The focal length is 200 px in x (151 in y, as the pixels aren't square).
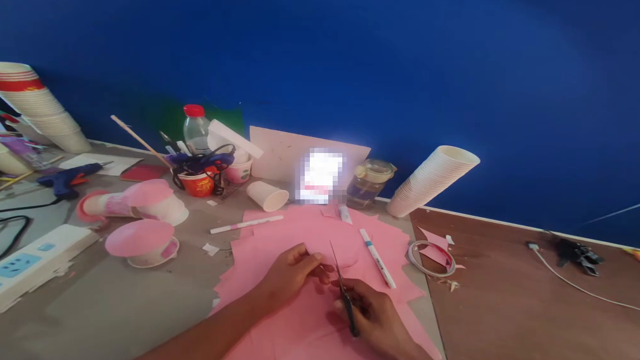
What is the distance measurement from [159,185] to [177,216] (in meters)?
0.096

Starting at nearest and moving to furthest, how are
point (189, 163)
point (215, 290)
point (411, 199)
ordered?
point (215, 290), point (189, 163), point (411, 199)

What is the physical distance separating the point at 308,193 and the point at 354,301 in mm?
256

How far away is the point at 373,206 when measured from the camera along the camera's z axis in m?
0.516

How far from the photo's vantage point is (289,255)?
0.981 feet

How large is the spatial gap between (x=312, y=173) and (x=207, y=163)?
0.684ft

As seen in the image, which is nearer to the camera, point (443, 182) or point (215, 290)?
point (215, 290)

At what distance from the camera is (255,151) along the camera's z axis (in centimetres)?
44.9

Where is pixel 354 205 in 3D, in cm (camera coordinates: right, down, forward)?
(8.2, 8.0, 49.7)

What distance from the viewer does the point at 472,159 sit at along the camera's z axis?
345 millimetres

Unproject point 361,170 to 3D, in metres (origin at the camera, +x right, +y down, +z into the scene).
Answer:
(0.081, -0.026, 0.403)

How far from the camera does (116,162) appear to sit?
0.475m

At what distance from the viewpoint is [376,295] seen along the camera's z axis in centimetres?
27.3

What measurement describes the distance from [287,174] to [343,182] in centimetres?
14.8

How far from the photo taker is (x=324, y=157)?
441mm

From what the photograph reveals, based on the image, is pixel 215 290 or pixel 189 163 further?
pixel 189 163

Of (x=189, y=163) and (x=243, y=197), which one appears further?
(x=243, y=197)

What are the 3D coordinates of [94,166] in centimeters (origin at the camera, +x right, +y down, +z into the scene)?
(-53.1, -4.1, 44.9)

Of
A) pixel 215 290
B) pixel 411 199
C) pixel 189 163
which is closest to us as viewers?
pixel 215 290

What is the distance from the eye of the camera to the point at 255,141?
1.478ft

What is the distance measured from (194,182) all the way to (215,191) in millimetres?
60

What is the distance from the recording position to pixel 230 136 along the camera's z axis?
1.306ft

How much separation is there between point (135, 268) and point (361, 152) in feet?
1.537
